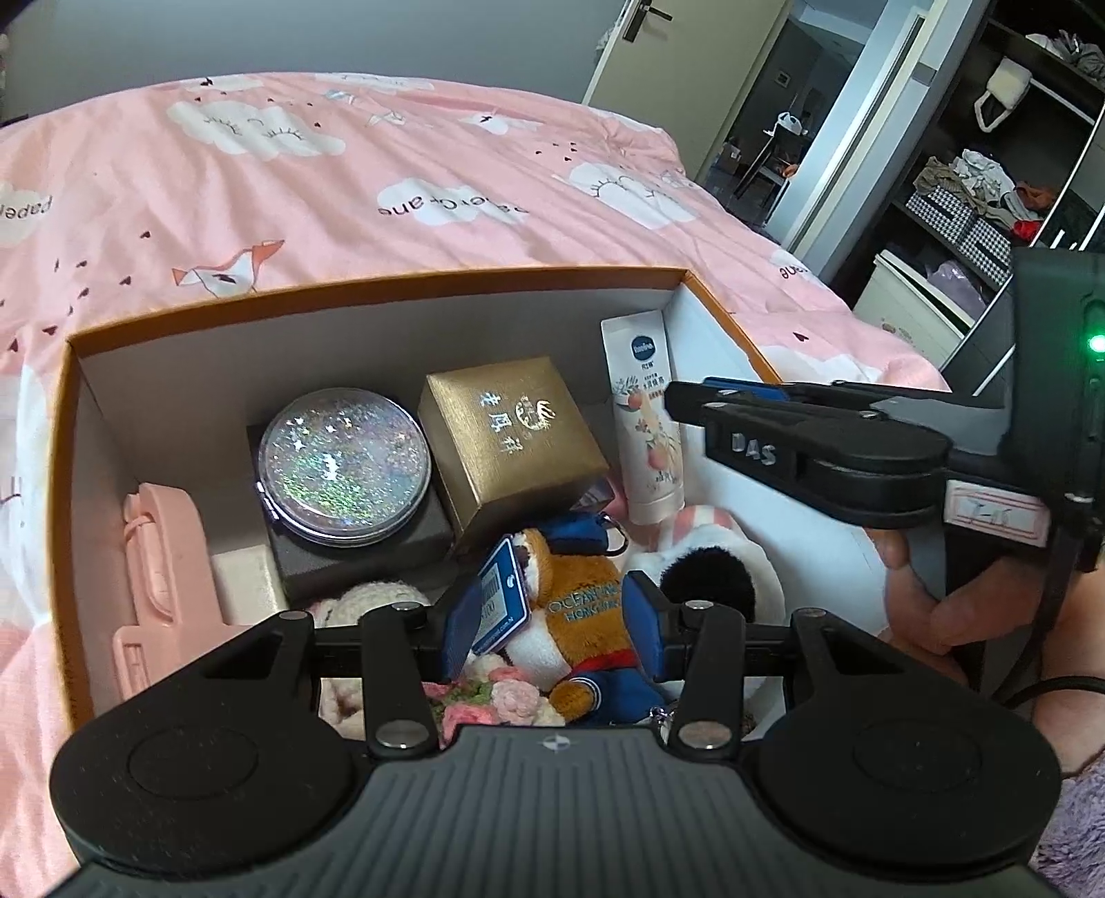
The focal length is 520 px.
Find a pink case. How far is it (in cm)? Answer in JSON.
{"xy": [166, 574], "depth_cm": 13.8}
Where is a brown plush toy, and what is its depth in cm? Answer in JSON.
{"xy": [581, 608], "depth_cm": 19.2}
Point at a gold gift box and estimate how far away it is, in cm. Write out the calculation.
Position in the image: (512, 436)
Edges: (491, 363), (534, 514)
Size in pixels = sqrt((534 - 491)**2 + (514 - 363)**2) = 157 px
Physical size ~ 6.4 cm
Depth = focal length * physical size / size in pixels = 520 * 6.4 / 157 = 21.2 cm
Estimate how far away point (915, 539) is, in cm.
13.5
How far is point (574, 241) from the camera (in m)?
0.501
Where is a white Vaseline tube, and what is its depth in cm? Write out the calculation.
Position in the image: (639, 387)
Edges: (631, 315), (659, 522)
Size in pixels = sqrt((659 - 631)**2 + (522 - 315)**2) = 209 px
Physical size ~ 11.2 cm
Depth = focal length * physical size / size in pixels = 520 * 11.2 / 209 = 27.9 cm
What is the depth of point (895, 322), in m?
1.644
